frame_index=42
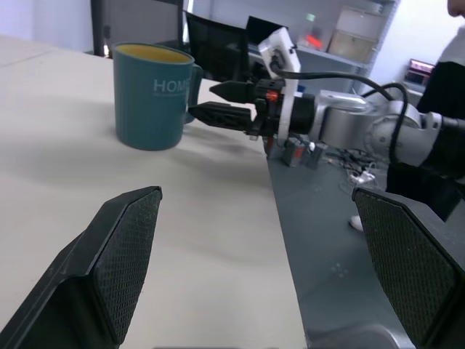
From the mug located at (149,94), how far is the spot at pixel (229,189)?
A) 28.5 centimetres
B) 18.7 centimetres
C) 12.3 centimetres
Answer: C
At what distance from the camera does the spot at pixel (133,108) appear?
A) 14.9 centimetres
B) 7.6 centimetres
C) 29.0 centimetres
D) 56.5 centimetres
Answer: C
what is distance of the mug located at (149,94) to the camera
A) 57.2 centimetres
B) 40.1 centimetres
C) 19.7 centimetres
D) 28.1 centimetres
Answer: D
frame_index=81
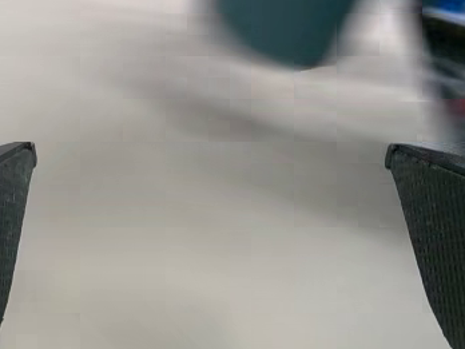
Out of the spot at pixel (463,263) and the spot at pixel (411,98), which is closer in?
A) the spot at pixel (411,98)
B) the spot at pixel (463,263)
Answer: B
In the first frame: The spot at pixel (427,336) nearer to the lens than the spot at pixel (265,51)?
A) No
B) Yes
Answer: B
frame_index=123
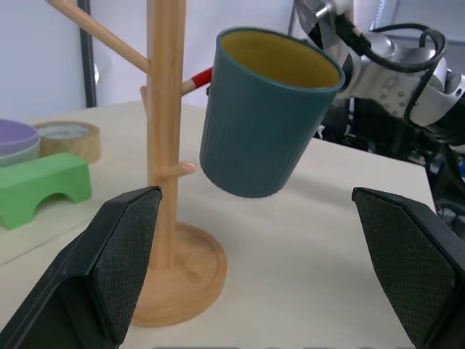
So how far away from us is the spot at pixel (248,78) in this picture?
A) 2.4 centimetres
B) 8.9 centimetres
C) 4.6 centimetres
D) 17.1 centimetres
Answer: D
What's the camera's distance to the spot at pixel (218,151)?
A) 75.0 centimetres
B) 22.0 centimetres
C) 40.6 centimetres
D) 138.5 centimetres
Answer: B
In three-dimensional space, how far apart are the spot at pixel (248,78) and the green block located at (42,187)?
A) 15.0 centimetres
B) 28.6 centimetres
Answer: B
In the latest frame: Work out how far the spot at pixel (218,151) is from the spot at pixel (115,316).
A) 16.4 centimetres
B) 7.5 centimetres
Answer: A
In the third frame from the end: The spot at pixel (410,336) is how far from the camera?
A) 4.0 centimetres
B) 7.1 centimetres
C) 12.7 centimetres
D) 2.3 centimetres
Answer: B
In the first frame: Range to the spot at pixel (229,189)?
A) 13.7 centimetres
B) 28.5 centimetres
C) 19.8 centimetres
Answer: B
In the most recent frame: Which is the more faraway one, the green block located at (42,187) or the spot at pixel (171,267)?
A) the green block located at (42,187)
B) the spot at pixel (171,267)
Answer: A
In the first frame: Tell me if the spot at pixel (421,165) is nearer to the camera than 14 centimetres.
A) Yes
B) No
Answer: B
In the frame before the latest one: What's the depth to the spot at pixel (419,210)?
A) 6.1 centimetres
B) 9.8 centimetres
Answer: B
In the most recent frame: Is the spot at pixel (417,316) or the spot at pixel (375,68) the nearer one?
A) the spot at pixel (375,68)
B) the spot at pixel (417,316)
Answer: B
